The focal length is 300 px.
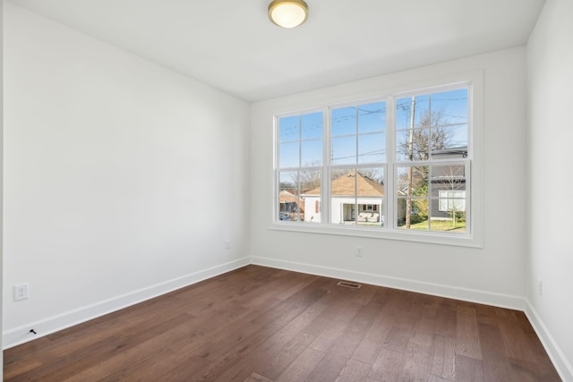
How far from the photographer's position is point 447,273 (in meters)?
3.33

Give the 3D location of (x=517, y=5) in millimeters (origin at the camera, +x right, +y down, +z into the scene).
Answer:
(1818, -1461, 2330)

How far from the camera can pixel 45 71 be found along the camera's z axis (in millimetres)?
2488

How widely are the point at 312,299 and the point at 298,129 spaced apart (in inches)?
98.6

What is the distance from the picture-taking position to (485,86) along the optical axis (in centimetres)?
314

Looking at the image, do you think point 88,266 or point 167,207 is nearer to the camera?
point 88,266

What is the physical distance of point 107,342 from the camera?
2.36 metres

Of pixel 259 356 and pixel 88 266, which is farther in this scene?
pixel 88 266

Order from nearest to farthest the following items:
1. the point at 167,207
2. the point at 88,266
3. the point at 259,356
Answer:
the point at 259,356 < the point at 88,266 < the point at 167,207

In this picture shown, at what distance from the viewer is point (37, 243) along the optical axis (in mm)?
2447

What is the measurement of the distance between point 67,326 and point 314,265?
2849 millimetres

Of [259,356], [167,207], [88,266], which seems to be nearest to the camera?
[259,356]

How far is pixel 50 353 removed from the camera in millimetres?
2188

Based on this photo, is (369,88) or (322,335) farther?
(369,88)

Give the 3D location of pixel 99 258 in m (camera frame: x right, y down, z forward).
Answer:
(-1.81, 0.66, 2.86)

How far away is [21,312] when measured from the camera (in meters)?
2.35

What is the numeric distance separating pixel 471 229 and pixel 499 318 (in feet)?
2.97

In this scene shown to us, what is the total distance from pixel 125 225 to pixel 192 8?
85.6 inches

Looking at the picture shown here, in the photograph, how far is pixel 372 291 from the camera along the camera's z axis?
11.6ft

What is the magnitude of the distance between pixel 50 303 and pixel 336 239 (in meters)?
3.13

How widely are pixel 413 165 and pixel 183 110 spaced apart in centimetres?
294

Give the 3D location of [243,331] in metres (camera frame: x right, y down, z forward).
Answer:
(-0.37, 1.21, 2.54)

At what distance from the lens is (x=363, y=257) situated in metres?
3.86
